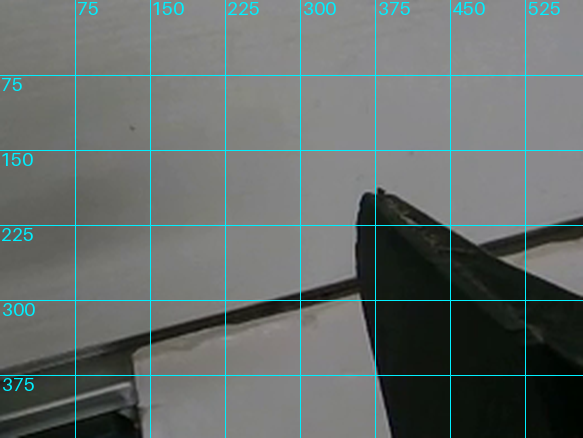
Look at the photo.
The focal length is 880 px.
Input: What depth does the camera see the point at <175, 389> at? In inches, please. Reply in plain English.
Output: Seen from the camera, the point at <175, 389> lies at a depth of 11.3 in.
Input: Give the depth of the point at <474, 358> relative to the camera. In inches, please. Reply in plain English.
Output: The point at <474, 358> has a depth from the camera of 4.2 in.
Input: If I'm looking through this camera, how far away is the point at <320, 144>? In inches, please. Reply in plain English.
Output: Relative to the camera, the point at <320, 144> sits at a depth of 10.7 in.
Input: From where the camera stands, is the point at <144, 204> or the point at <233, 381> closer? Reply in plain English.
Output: For the point at <144, 204> versus the point at <233, 381>, closer to the camera is the point at <144, 204>.
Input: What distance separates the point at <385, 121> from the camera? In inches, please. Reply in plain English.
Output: Along the camera's viewing axis, the point at <385, 121> is 11.0 in out.
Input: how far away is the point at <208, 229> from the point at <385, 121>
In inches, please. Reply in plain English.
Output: distance from the point at <385, 121> to the point at <208, 229> is roughly 2.5 in
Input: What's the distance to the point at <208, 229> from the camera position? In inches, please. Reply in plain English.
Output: Looking through the camera, the point at <208, 229> is about 10.6 in away.
